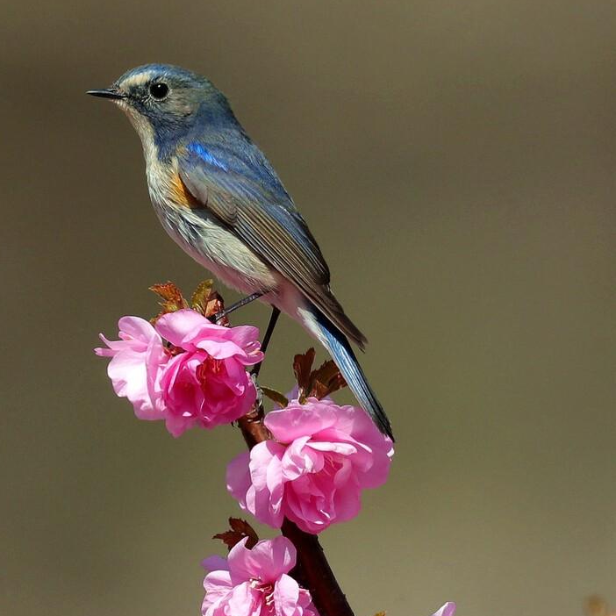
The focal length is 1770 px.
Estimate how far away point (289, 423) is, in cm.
47.2
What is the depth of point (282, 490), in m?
0.469
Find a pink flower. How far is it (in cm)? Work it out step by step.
Pixel: (311, 466)
Edges: (233, 495), (385, 436)
Span in the image = sqrt((385 - 233)**2 + (495 - 436)**2) = 163 px
True span ~ 4.3 cm
Depth = focal length * true span / span in the image = 1770 * 4.3 / 163 = 46.7 cm
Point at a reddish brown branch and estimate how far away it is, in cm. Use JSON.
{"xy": [312, 563], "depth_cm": 47.1}
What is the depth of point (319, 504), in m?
0.472
